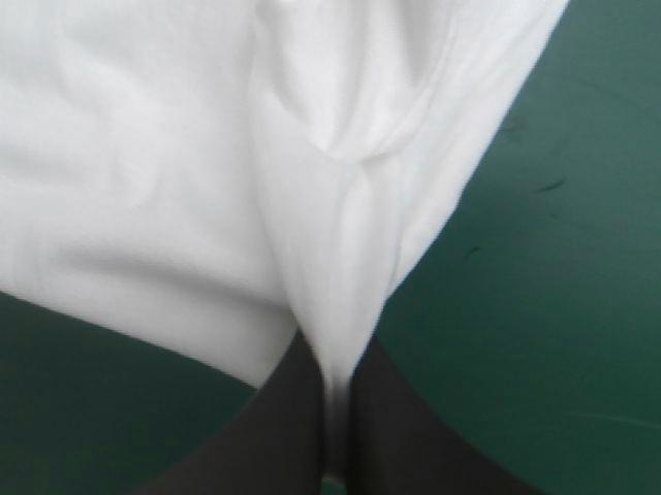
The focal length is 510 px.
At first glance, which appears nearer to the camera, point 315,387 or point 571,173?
point 315,387

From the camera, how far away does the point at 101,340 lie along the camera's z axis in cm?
19.9

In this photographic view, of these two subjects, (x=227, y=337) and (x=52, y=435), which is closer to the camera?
(x=227, y=337)

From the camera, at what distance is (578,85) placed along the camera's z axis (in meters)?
0.151

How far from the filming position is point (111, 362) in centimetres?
20.1

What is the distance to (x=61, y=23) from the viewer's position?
0.162 metres

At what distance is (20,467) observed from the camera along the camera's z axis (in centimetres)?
22.3

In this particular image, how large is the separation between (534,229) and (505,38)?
0.061 metres

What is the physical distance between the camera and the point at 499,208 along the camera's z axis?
0.165 meters

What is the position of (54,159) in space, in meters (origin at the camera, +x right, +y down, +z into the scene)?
(-0.092, -0.021, 0.171)

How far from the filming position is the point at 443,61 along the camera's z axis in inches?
5.66

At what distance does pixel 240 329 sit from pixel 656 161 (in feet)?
0.468

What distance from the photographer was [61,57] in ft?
0.542

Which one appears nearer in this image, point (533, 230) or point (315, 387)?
point (315, 387)

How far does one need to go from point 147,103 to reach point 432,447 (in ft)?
0.458

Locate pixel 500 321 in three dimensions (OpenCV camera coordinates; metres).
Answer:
(0.059, 0.034, 0.177)

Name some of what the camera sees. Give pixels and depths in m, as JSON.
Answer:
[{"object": "fabric", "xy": [341, 341], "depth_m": 0.106}, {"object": "T-shirt", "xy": [155, 186], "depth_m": 0.170}]

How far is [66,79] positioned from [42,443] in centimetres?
15.4
